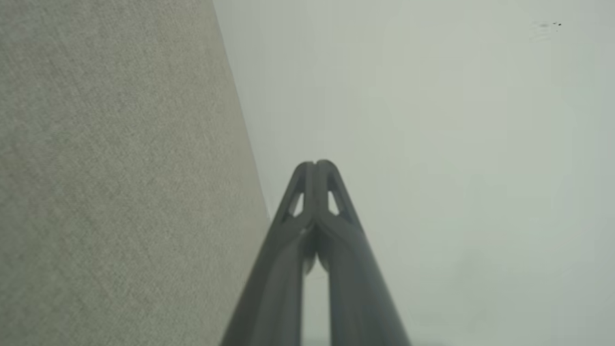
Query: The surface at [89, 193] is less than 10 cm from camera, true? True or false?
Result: False
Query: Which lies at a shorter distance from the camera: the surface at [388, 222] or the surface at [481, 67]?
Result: The surface at [481, 67]
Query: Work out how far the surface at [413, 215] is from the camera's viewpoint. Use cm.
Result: 81.4 cm
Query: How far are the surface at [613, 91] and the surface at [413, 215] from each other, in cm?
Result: 47.5 cm
